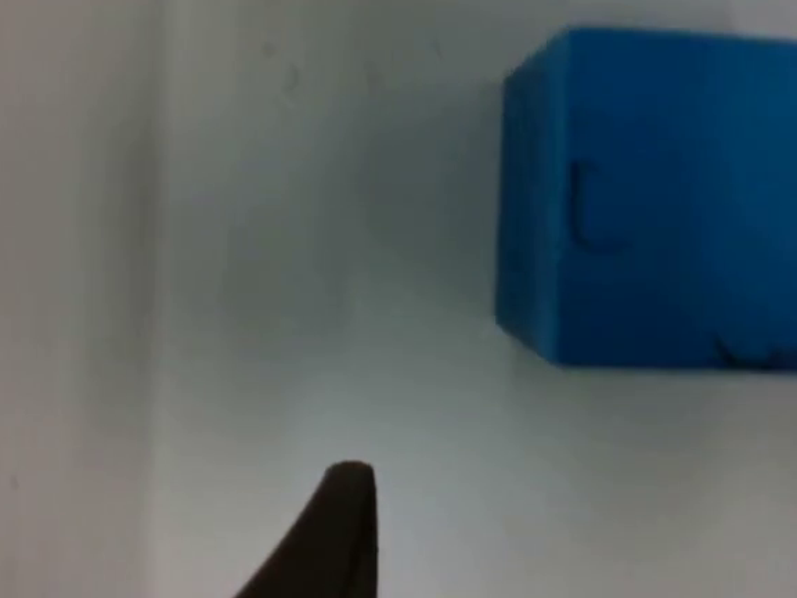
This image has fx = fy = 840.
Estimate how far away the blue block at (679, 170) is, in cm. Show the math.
Physical size ≈ 4.9 cm
Endpoints: (675, 368), (682, 34)
Size in the image = sqrt((682 - 675)^2 + (368 - 34)^2) = 334 px
Distance from the camera = focal length * physical size / size in the image = 840 * 4.9 / 334 = 12.3 cm
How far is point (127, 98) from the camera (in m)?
0.167
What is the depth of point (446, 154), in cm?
17.3
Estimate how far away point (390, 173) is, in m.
0.172
